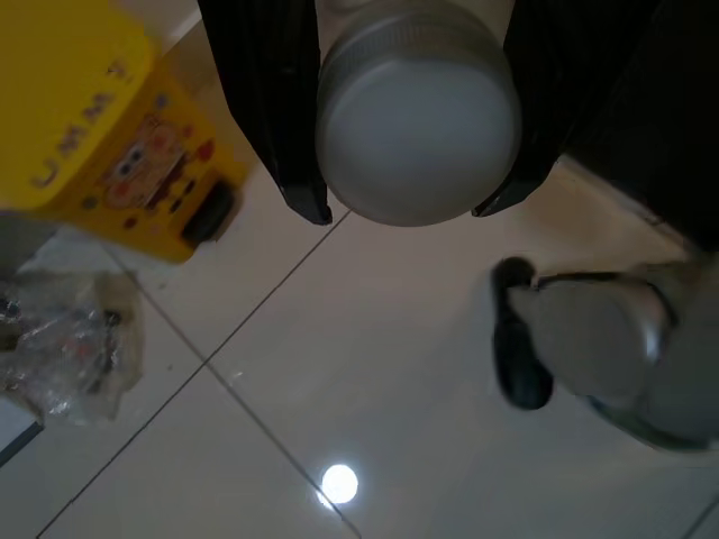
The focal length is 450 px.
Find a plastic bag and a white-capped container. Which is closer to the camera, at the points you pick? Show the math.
Plastic bag: pixel (66, 348), depth: about 63.4 cm
White-capped container: pixel (417, 112), depth: about 7.2 cm
Depths: 7.2 < 63.4
Answer: white-capped container
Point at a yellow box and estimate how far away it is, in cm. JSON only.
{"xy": [90, 124], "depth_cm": 44.6}
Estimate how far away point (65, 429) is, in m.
0.628
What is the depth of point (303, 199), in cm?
9.1
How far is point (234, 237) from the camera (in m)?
0.671
